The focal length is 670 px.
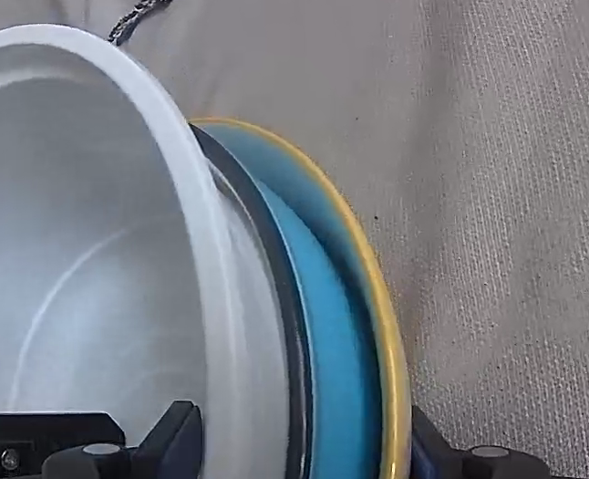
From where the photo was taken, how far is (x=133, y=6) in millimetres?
448

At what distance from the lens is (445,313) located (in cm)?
16.8

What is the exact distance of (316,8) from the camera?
267 millimetres

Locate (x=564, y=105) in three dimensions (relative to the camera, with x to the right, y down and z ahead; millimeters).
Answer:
(68, -34, 160)

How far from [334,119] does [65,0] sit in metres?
0.321

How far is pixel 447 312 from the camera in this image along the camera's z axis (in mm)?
168

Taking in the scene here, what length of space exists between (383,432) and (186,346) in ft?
0.198

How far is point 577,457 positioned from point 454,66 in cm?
11.8

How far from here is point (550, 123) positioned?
6.35 inches

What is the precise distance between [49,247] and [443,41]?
5.10 inches

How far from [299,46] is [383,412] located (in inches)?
7.53

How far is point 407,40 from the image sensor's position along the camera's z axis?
0.216 metres

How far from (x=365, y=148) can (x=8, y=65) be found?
0.122 metres

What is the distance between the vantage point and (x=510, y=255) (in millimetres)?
159

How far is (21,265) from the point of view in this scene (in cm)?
16.1

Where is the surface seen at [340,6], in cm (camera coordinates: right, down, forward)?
(1.8, -9.1, 25.5)

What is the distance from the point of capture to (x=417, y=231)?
0.606 feet

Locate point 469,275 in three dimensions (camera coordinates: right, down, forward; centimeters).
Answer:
(4.3, 0.9, 16.6)
